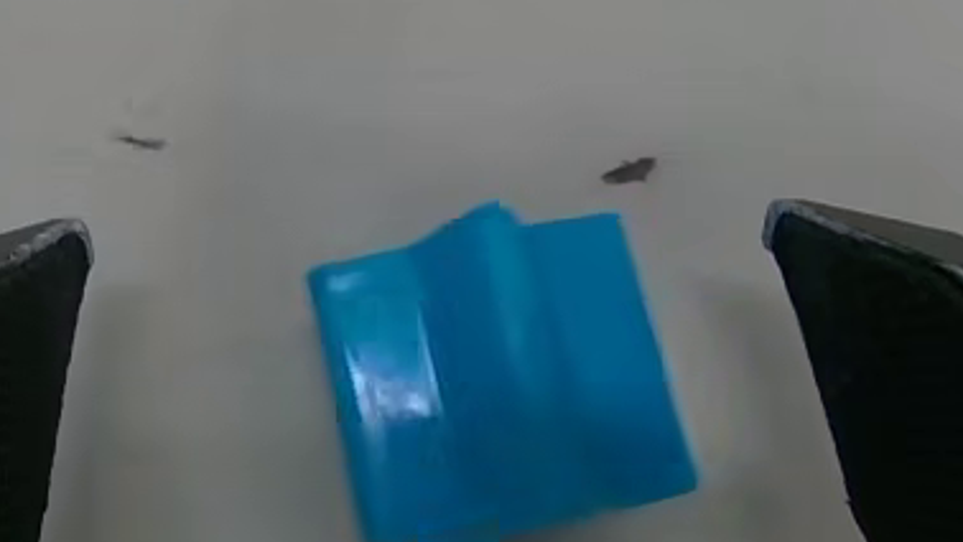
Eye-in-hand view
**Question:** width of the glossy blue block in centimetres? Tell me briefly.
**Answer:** About 3.1 cm, judging by the image.

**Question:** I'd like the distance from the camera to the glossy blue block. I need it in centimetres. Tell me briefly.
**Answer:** Approximately 9.1 cm.

